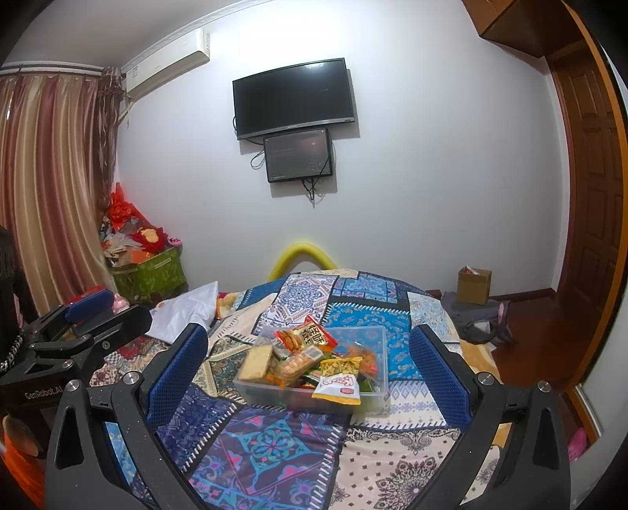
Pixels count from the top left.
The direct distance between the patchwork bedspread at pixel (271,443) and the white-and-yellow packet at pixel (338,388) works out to 15cm.
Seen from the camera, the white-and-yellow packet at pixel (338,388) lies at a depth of 30cm.
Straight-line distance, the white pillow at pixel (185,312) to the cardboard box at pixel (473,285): 148cm.
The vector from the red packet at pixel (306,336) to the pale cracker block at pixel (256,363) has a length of 10cm.
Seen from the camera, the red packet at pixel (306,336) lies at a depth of 43cm.
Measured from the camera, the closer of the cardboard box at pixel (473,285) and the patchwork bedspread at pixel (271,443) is the patchwork bedspread.
